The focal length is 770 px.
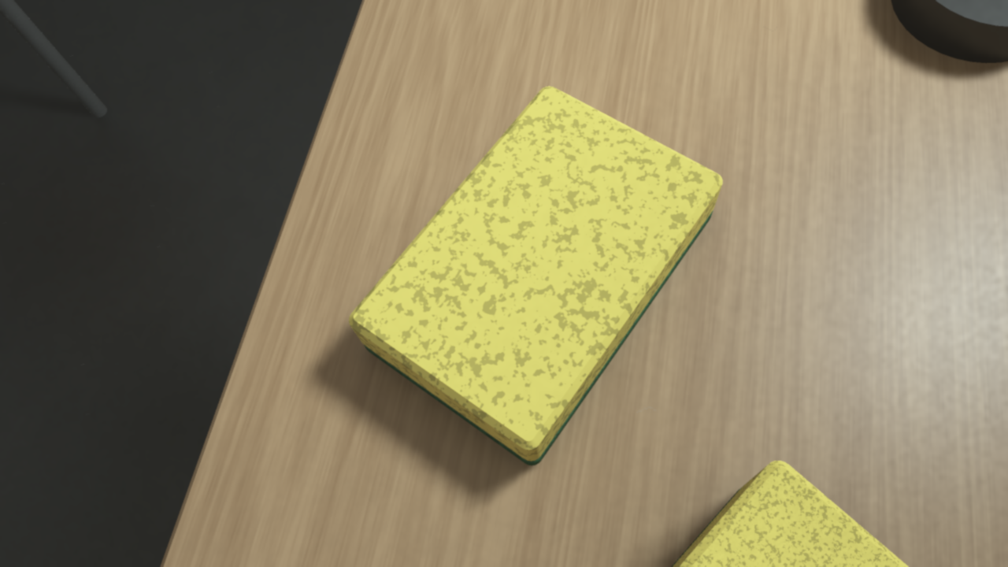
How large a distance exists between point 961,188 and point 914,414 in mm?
86

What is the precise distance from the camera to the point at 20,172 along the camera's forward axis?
1376 mm

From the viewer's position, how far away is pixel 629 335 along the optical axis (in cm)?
25.5

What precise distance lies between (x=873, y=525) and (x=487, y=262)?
13.8cm

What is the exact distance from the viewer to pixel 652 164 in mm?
252

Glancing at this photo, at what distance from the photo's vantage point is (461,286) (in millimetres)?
239

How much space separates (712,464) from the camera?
0.24 metres

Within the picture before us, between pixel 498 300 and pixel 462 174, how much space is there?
69 millimetres

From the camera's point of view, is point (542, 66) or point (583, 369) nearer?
point (583, 369)

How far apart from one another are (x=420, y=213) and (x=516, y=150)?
0.04m

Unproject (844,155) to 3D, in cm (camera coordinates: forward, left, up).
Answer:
(27.8, -12.3, 4.6)

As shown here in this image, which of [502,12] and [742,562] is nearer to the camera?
[742,562]

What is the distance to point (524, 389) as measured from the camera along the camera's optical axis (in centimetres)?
22.4

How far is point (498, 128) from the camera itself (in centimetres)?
29.3

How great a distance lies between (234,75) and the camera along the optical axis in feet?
4.70

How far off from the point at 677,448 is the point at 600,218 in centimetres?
7.6

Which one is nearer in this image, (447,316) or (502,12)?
(447,316)

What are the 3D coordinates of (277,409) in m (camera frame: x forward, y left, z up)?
(0.253, 0.074, -0.041)

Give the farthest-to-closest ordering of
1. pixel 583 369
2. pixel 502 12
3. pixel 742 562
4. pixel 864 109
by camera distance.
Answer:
pixel 502 12
pixel 864 109
pixel 583 369
pixel 742 562

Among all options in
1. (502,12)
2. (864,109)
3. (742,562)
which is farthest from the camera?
(502,12)

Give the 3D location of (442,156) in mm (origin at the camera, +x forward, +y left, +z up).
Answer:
(290, 23, 48)

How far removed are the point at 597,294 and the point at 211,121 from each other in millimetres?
1318

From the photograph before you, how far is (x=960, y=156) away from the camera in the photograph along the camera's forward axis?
274 millimetres
